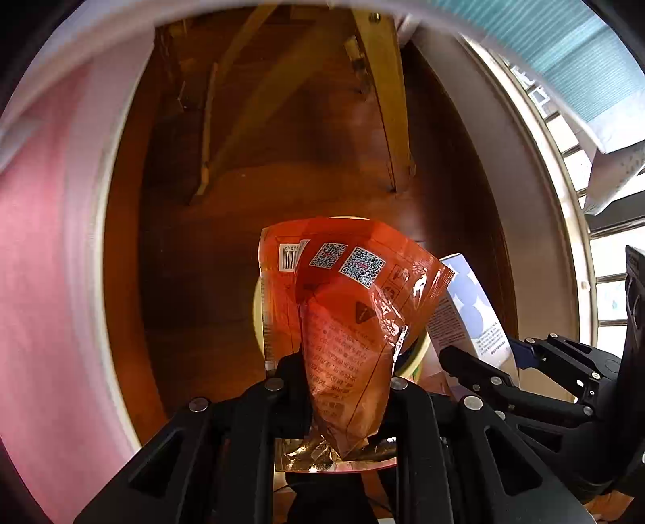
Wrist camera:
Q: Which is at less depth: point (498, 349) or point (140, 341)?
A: It's point (498, 349).
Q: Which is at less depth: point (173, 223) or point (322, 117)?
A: It's point (173, 223).
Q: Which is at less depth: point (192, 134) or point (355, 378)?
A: It's point (355, 378).
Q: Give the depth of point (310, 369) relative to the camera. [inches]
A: Looks like 3.1 inches.
